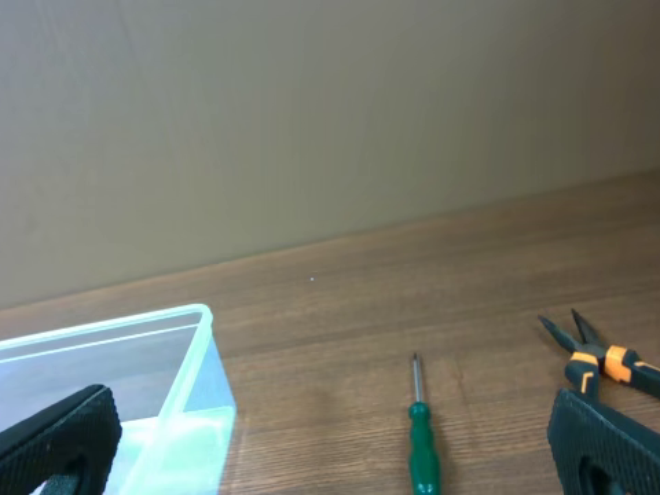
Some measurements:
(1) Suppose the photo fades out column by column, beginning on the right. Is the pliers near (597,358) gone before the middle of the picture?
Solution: yes
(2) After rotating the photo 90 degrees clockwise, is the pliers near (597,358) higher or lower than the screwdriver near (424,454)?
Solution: lower
